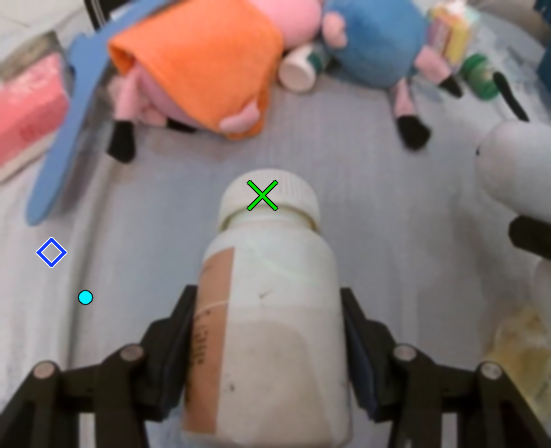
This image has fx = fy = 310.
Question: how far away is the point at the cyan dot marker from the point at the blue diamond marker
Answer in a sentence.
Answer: The actual distance between the point at the blue diamond marker and the point at the cyan dot marker is close to 49 mm.

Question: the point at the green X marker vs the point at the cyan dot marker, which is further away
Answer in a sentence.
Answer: Ranking the point at the green X marker and the point at the cyan dot marker by depth, the farther comes out as the point at the cyan dot marker.

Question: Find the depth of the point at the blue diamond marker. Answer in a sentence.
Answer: In this image, the depth of the point at the blue diamond marker is roughly 185 mm.

